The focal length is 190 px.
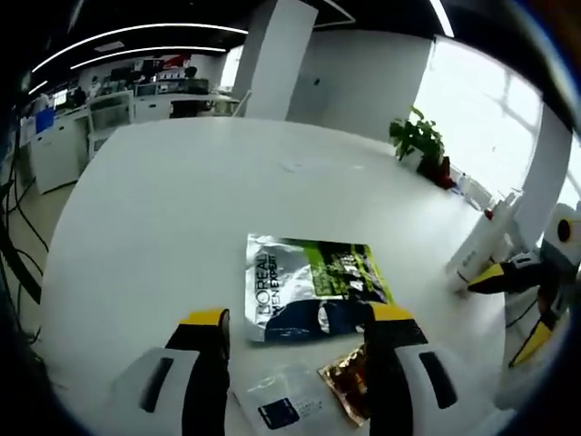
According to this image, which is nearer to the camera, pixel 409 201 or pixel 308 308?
pixel 308 308

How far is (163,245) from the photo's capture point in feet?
0.536

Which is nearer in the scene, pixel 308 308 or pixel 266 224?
pixel 308 308

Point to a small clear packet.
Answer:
(281,404)

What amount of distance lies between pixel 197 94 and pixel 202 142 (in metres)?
2.556

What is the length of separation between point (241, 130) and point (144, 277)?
1.927 ft

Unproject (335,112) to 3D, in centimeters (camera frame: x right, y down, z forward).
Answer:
(67.0, -172.0, 274.1)

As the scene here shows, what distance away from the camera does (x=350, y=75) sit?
232.0 cm

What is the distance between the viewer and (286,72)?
2.237 meters

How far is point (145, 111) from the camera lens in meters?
1.243

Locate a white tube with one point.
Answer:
(481,241)

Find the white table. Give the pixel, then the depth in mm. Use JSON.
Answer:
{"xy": [163, 218], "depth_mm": 192}

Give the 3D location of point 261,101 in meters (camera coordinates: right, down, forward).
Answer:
(-0.465, -1.680, 2.378)

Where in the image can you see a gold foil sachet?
(345, 386)

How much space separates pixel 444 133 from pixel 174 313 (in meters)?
2.778

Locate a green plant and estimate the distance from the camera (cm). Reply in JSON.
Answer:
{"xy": [419, 136], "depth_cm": 78.5}

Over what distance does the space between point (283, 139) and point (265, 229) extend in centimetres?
46.3

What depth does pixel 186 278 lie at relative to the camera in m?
0.145

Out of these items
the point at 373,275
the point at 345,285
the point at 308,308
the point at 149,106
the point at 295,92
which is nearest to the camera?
the point at 308,308

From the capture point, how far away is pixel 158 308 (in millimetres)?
113

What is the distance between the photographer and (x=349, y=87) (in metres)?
2.416

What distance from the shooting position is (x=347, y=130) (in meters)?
2.716
